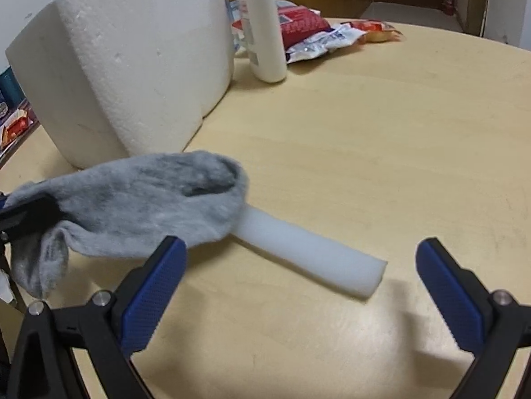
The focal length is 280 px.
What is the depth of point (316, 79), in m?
0.289
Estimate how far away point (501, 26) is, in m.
1.292
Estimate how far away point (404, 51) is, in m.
0.330
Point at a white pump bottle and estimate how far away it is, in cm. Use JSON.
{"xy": [257, 11], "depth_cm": 23.5}
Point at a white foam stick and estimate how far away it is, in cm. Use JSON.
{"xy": [313, 256], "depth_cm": 13.3}
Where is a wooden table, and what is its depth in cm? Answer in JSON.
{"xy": [434, 132], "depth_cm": 20.9}
